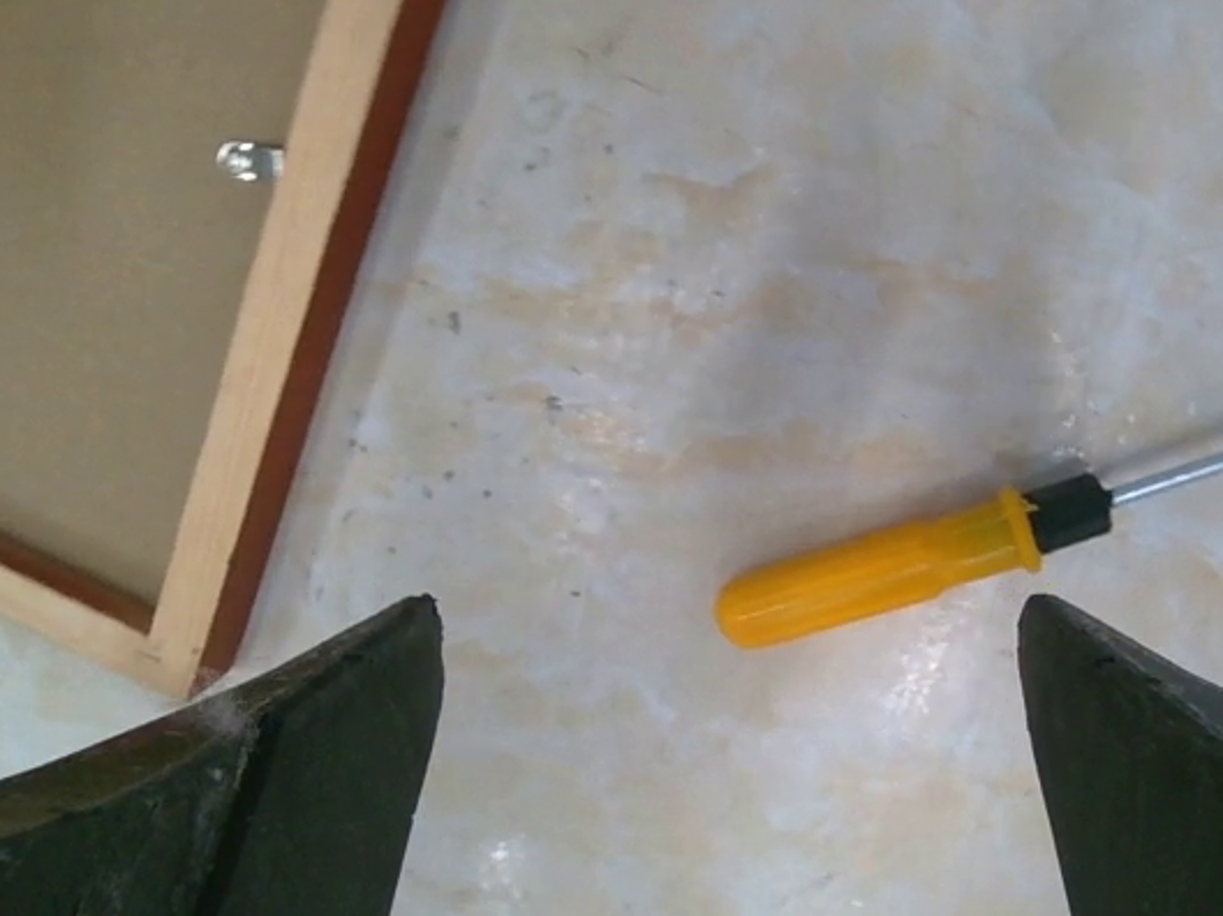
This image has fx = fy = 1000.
Q1. What's your best estimate of how long the rounded yellow-orange tool handle @ [888, 570] is?
A1. About 7.2 cm.

Q2. Tell me the distance from the viewpoint to the brown board @ [58, 299].
A2. Approximately 24.1 cm.

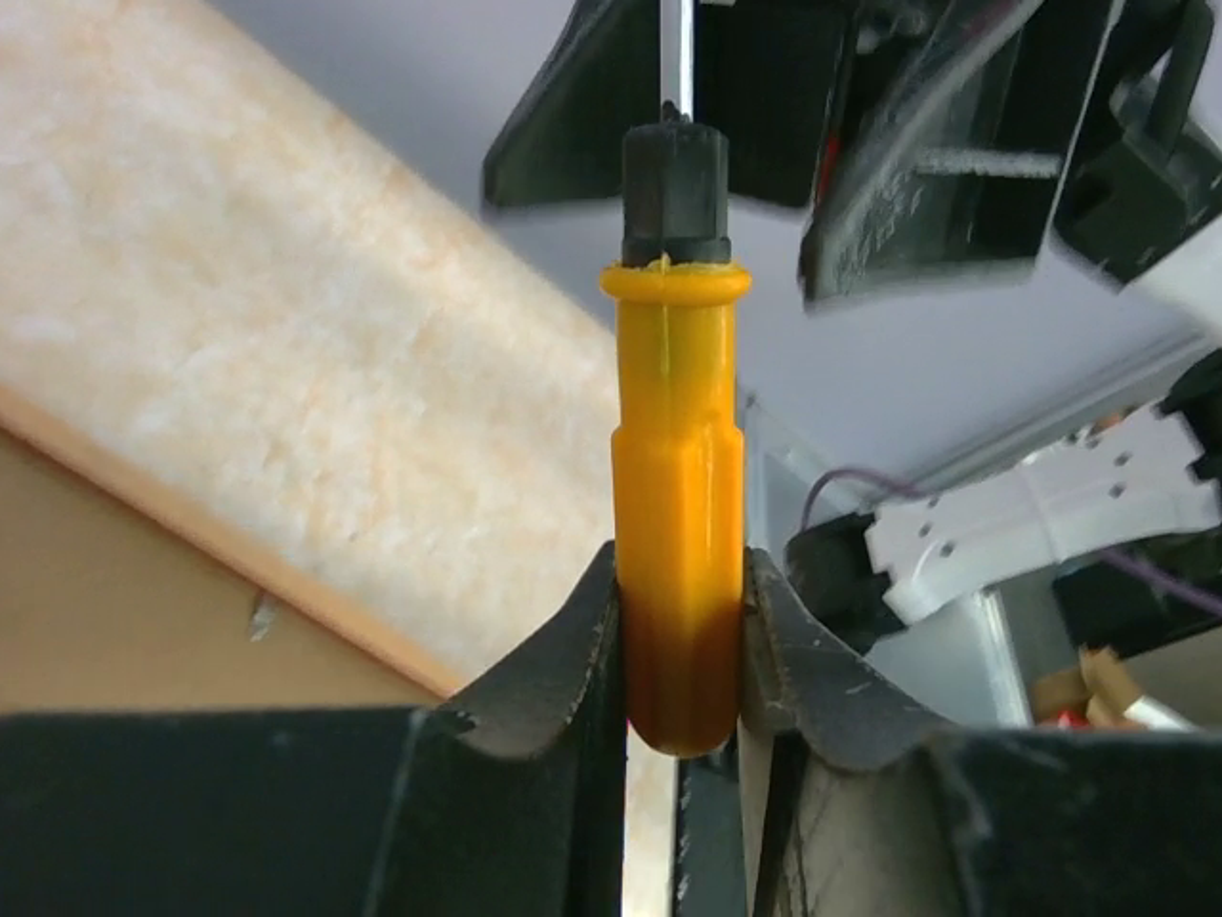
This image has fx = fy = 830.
Q3. Tell me the distance from the viewpoint to the rounded yellow-orange tool handle @ [678, 440].
A3. Approximately 10.8 cm.

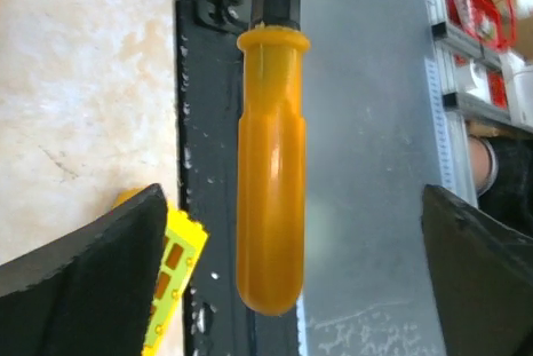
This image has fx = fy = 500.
Q4. Tell me the distance from the viewpoint to the rounded yellow-orange tool handle @ [275, 46].
A4. Approximately 12.5 cm.

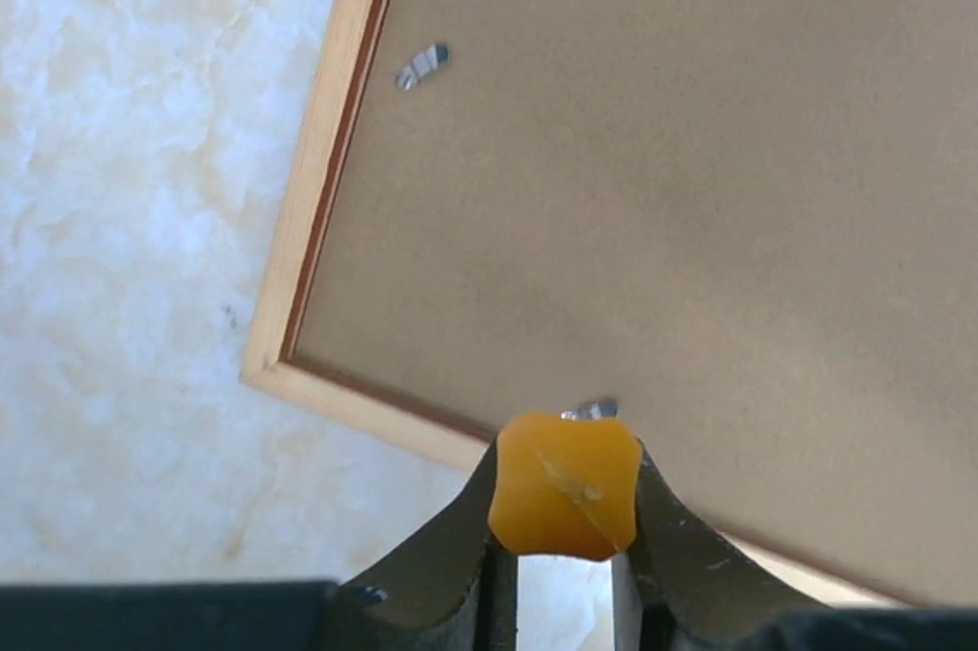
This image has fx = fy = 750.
Q5. Tell me the distance from the viewpoint to the rounded yellow-orange tool handle @ [562, 514].
A5. Approximately 10.4 cm.

